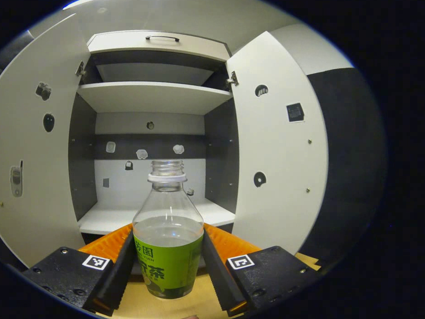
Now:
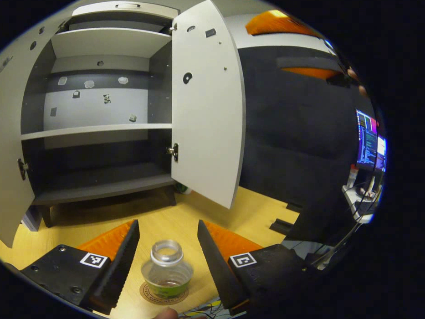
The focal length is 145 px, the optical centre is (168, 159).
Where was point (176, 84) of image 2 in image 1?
[244, 180]
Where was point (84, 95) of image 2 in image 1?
[137, 168]
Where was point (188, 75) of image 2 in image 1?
[261, 177]
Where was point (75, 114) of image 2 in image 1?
[130, 187]
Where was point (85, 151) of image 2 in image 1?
hidden
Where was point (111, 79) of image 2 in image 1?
[165, 147]
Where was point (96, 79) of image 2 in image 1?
[148, 148]
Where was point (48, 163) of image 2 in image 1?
hidden
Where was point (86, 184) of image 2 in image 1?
hidden
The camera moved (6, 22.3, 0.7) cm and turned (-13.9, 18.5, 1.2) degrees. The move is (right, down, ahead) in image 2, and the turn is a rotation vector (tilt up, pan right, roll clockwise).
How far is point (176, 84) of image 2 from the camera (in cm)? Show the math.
In image 1: (244, 180)
Lens distortion: too large to triangulate
Depth by eye ≈ 39.5 cm
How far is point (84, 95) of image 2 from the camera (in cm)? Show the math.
In image 1: (137, 168)
Lens distortion: too large to triangulate
Depth by eye ≈ 49.4 cm
